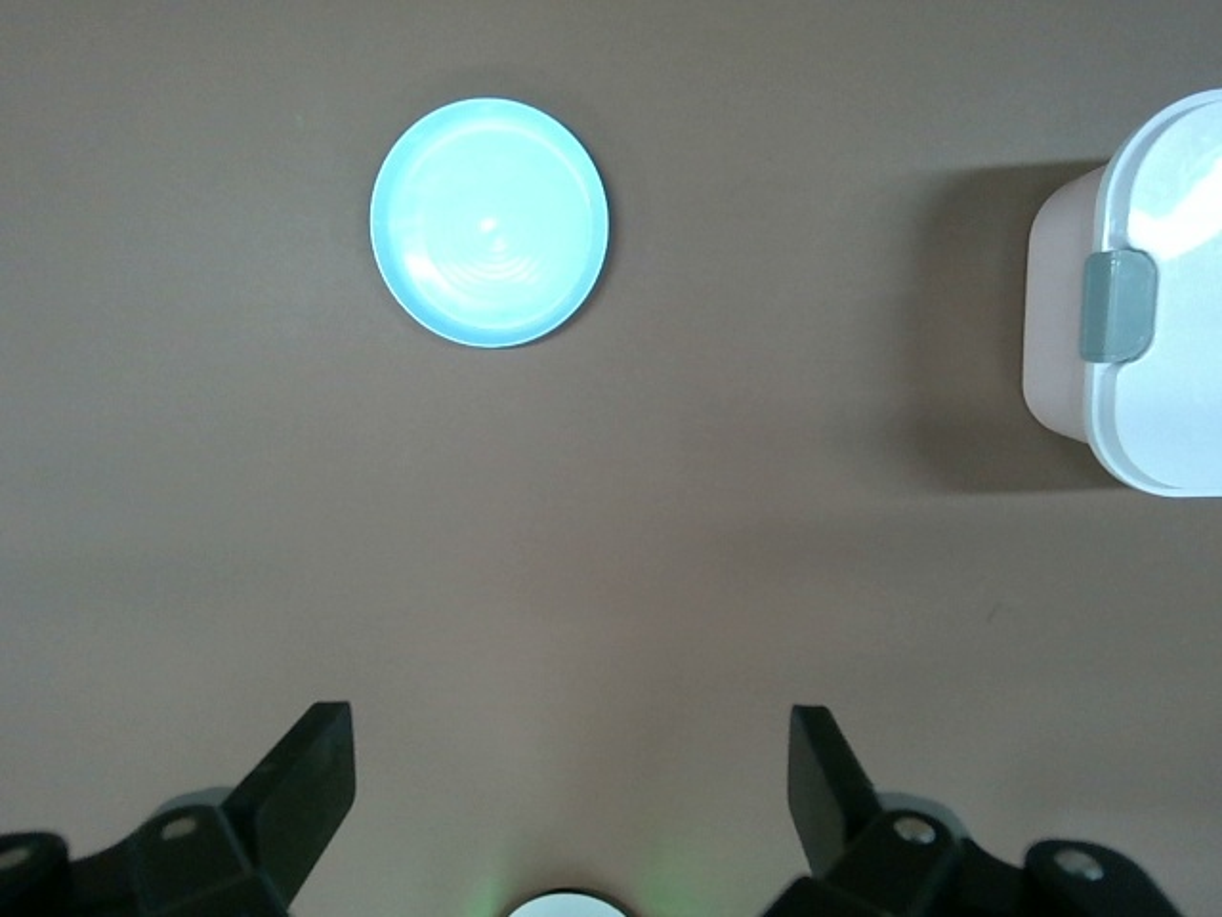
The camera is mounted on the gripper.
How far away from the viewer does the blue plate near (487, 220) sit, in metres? 0.579 metres.
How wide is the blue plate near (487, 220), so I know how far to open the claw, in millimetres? About 186 millimetres.
